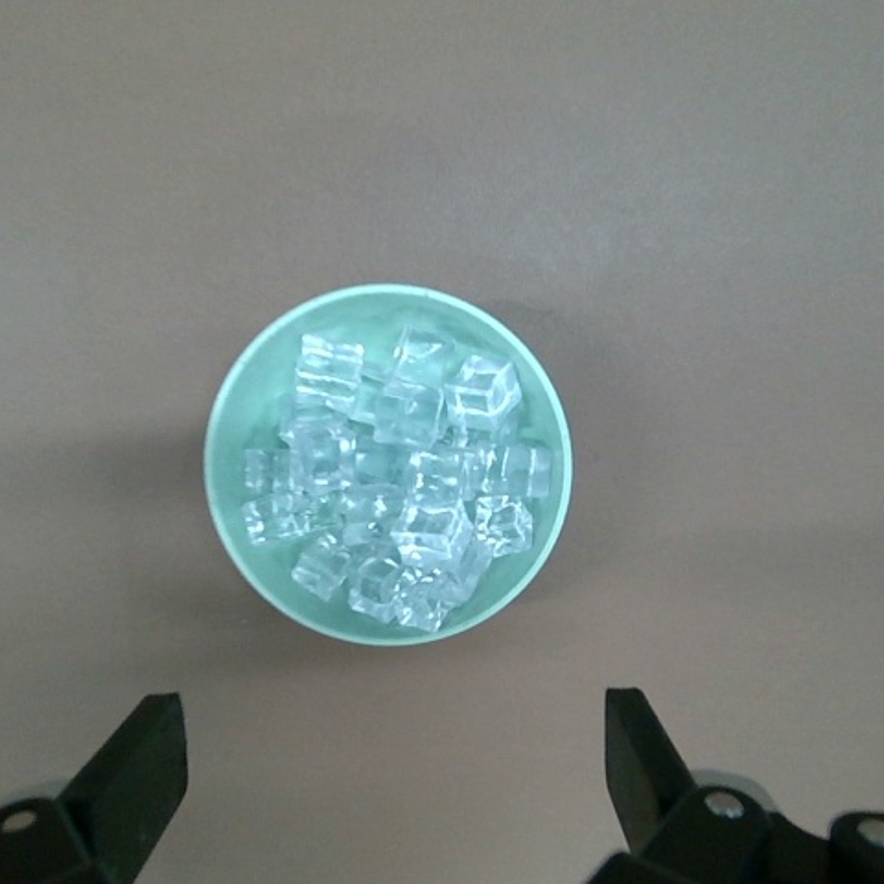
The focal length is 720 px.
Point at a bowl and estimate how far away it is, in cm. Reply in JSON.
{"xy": [367, 314], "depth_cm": 26.3}
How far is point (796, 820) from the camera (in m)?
0.340
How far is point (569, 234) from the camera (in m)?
0.299
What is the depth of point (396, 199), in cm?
29.7
